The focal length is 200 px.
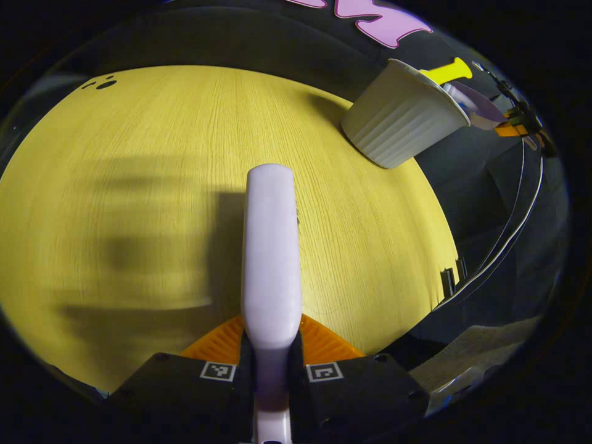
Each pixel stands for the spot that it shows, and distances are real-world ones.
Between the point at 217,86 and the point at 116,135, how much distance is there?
22.4cm

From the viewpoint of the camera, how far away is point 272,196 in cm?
12.9

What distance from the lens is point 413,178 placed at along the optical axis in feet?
1.424

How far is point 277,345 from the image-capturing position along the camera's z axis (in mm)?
86

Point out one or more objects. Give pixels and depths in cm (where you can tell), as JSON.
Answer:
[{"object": "yellow wooden desktop", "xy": [121, 184], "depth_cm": 13.4}, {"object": "dustpan", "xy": [476, 108]}, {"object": "lilac broom handle", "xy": [270, 246], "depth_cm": 11.3}, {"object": "bin", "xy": [399, 116], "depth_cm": 24.2}]

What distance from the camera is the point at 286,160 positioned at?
242 mm

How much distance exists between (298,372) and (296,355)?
15mm

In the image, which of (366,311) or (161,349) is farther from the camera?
(366,311)

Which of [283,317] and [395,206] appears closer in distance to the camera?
[283,317]

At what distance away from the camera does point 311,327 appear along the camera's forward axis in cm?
10.7

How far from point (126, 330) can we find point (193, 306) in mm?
70

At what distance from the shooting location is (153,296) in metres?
0.117

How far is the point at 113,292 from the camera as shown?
0.322 ft

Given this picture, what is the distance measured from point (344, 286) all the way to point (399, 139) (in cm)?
27.8

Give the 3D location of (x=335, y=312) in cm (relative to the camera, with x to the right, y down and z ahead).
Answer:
(4.4, 10.8, 18.6)

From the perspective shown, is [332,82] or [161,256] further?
[332,82]

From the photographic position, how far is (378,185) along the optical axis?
1.060 feet

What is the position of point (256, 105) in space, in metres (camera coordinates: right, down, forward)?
(-0.059, -0.228, 0.278)
